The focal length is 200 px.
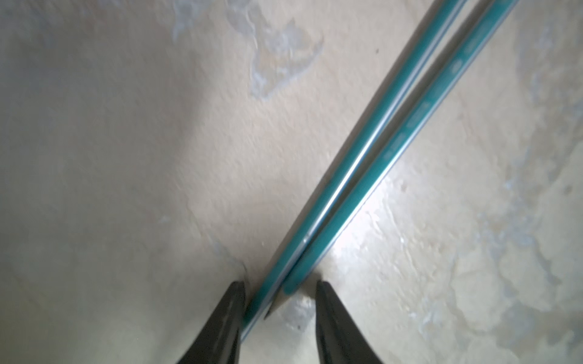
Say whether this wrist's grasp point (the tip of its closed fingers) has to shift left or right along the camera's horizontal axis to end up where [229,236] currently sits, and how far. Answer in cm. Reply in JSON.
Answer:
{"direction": "left", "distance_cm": 2.3}

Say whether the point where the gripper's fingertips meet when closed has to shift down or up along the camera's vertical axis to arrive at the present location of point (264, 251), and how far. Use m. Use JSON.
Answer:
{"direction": "up", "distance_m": 0.022}

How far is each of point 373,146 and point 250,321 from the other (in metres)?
0.086

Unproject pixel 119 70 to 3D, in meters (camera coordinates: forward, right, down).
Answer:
(0.073, -0.059, -0.036)

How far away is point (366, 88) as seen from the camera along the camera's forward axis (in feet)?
0.251

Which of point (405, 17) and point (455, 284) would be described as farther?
point (455, 284)

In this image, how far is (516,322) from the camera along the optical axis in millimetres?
98

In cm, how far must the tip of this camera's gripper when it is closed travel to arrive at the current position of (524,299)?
11.2

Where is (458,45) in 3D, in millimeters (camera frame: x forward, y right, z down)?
(74, 64, -45)

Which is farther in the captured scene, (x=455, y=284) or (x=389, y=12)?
(x=455, y=284)

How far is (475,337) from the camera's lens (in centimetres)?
9.8

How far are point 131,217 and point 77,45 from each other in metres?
0.060

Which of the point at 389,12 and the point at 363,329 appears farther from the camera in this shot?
the point at 363,329

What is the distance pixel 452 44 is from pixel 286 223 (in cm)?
8.8

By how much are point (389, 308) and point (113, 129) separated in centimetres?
13.4

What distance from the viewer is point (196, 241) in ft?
0.273

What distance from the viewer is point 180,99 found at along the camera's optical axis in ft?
0.247

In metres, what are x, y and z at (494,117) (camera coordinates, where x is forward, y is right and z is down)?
(0.080, 0.082, -0.022)

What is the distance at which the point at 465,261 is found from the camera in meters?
0.091

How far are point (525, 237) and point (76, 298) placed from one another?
0.642 feet

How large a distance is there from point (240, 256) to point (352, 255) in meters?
0.047

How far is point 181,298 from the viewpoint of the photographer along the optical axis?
87mm

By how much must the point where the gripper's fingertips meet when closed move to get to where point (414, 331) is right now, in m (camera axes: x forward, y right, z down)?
(0.001, 0.061, 0.017)

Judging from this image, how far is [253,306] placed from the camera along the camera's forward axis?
8.7cm

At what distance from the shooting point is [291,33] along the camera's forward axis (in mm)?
73
